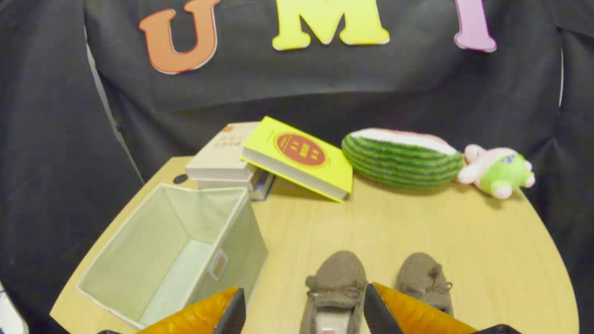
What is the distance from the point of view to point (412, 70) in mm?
654

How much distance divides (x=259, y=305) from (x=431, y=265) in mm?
277

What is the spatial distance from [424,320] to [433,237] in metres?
0.410

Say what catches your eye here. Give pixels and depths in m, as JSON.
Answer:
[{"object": "wooden worktop", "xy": [459, 228], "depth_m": 0.436}]

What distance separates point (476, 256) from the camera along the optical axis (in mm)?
358

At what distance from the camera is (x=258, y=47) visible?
2.266 feet

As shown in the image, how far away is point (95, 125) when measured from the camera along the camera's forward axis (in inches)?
30.49

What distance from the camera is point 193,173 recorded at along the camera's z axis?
57.6 cm

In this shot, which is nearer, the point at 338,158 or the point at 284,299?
the point at 284,299

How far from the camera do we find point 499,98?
0.621m

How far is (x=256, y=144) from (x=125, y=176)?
792 mm

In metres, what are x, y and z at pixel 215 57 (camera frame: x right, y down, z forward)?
(-0.260, -0.409, 0.718)

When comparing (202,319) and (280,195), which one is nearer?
(202,319)

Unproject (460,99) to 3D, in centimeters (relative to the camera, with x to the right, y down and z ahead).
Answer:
(52.1, -26.2, 66.7)

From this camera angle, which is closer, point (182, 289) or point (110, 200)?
point (182, 289)

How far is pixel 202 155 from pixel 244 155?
14.4cm

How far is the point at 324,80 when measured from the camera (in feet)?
2.373

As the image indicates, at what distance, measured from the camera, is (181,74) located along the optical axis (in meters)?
0.760
